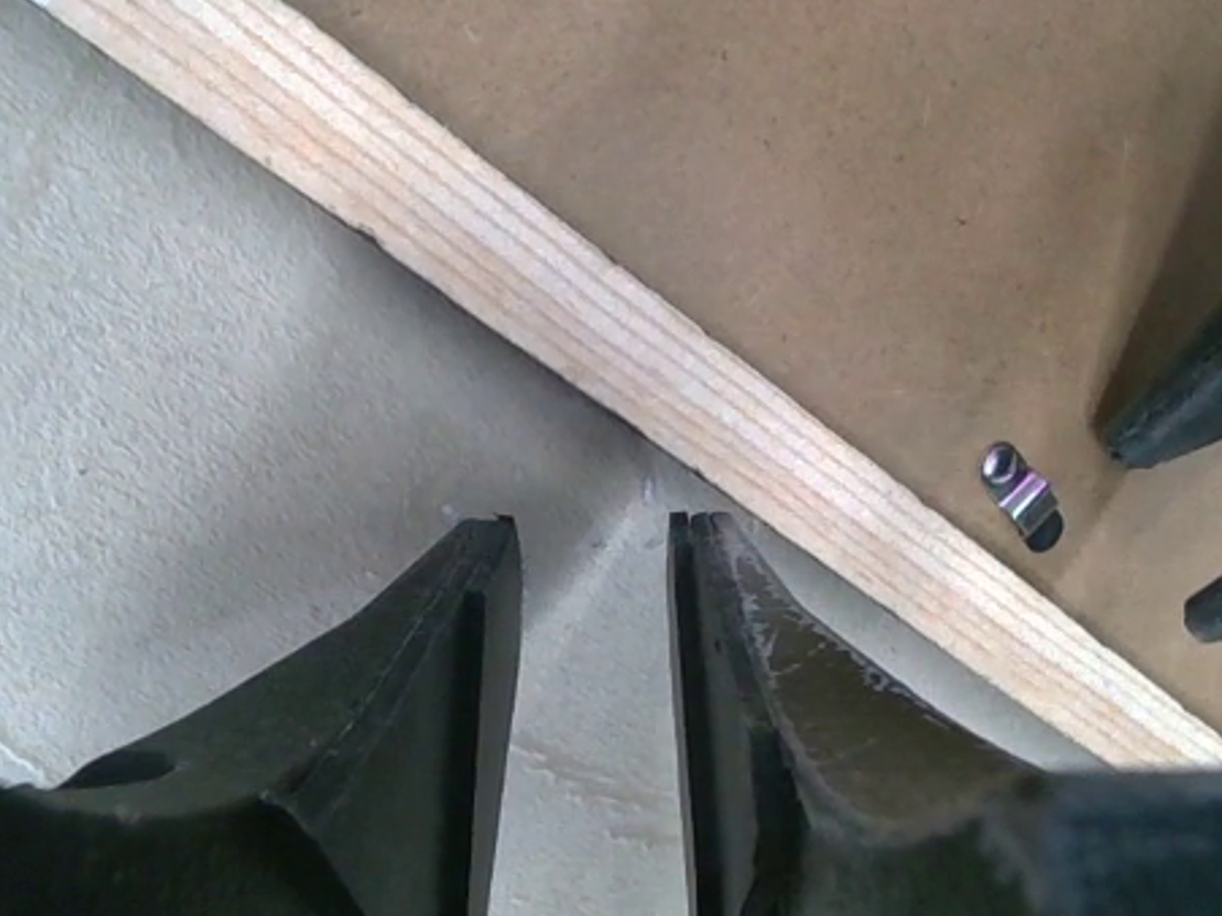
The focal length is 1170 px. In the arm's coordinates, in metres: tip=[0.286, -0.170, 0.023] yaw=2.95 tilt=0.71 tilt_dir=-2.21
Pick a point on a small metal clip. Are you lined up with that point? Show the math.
Small metal clip: at (1025, 491)
Where the gripper would land if lowered vertically: (570, 510)
Gap right in the picture ≈ 0.071 m
Gap up in the picture ≈ -0.003 m
Picture right, in the arm's axes = (cos(yaw), sin(yaw)) = (cos(2.95), sin(2.95)) = (-0.982, 0.190)
Picture up, in the arm's axes = (-sin(yaw), cos(yaw)) = (-0.190, -0.982)
Move = gap right · picture right + gap up · picture up = 0.071 · (-0.982, 0.190) + (-0.003) · (-0.190, -0.982) = (-0.069, 0.016) m
Goal = tip + move = (0.286, -0.170) + (-0.069, 0.016) = (0.217, -0.154) m
Distance to move = √((-0.069)² + 0.016²) = 0.071 m
Lined up (within 0.02 m)? 0.071 ≥ 0.02, so no
